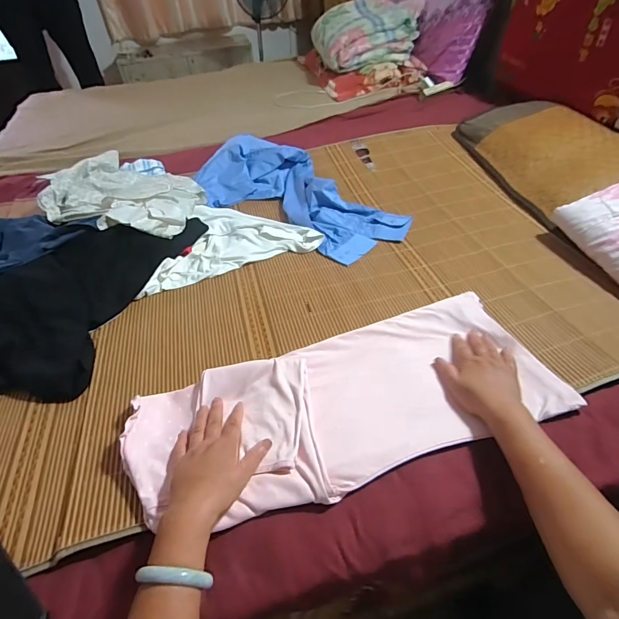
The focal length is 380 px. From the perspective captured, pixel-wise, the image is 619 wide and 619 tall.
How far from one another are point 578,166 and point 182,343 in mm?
973

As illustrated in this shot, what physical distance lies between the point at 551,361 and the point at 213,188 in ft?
2.96

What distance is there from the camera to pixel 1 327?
664mm

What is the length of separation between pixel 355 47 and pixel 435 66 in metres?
0.34

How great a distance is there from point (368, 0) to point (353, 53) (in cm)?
45.2

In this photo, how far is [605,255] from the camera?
2.357ft

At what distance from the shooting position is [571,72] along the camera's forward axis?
110.8cm

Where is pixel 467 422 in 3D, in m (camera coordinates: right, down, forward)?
(0.222, 0.159, 0.540)

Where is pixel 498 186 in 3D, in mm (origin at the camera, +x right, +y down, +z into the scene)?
(498, -323, 1008)

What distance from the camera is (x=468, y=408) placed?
54.5 centimetres

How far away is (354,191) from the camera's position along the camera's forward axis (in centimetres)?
107.6

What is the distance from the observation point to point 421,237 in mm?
906

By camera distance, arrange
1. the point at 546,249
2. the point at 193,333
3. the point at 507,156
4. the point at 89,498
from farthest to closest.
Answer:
the point at 507,156 > the point at 546,249 > the point at 193,333 > the point at 89,498

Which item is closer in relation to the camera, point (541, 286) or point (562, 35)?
point (541, 286)

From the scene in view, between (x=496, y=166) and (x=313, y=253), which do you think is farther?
(x=496, y=166)

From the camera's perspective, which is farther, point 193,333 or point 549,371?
point 193,333

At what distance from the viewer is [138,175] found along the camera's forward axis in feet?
3.61

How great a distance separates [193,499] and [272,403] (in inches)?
6.82

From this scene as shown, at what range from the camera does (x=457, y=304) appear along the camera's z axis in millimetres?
700

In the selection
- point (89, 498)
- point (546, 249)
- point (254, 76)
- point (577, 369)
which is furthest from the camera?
point (254, 76)

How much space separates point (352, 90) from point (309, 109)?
0.21 metres

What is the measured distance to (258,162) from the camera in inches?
43.54

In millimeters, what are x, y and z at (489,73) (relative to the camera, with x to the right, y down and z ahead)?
(696, -912, 1481)
